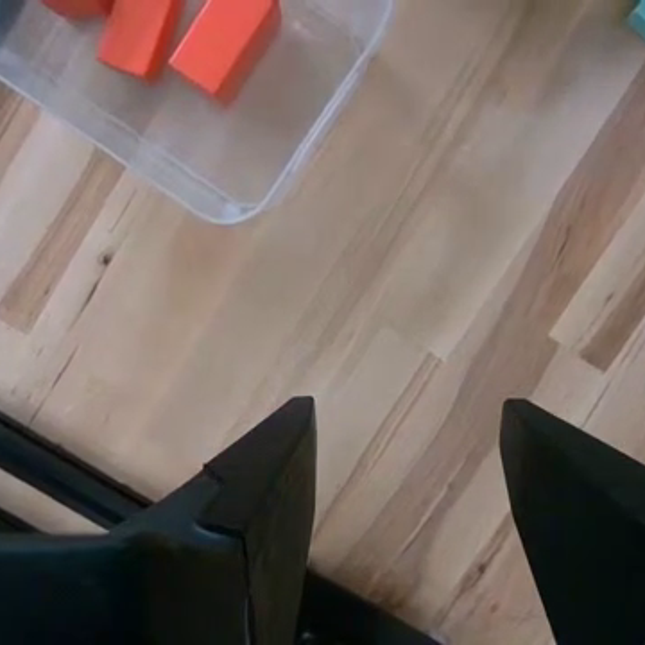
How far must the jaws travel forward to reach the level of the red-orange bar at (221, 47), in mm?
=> 235
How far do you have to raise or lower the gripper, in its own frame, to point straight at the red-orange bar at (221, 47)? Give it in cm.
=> 9.0 up
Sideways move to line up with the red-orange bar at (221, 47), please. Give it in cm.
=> 8.9 left
